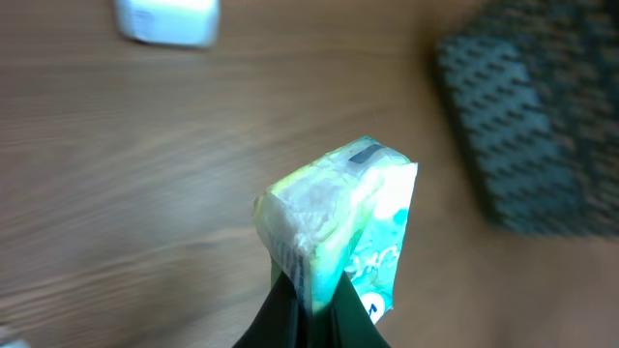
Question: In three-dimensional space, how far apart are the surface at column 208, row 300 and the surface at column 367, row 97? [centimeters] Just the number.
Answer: 35.6

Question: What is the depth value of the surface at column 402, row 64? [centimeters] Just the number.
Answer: 54.0

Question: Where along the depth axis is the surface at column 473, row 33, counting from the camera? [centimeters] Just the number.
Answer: 45.8

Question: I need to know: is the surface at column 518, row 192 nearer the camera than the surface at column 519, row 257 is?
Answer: Yes

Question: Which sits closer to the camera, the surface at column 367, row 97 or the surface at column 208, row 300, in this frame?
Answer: surface at column 208, row 300

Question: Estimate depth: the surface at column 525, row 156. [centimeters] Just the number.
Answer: 43.0

